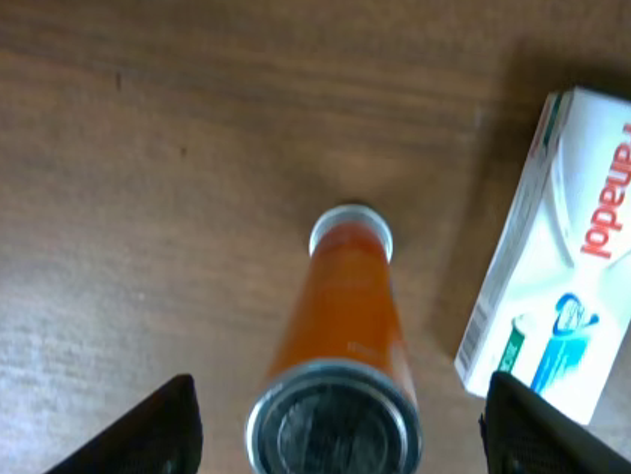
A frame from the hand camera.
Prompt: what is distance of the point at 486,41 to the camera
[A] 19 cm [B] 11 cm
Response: [A]

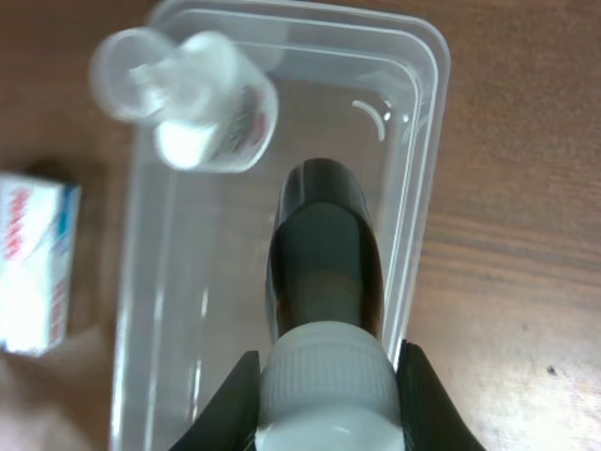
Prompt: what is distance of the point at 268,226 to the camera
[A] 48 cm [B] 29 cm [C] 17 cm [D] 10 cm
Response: [B]

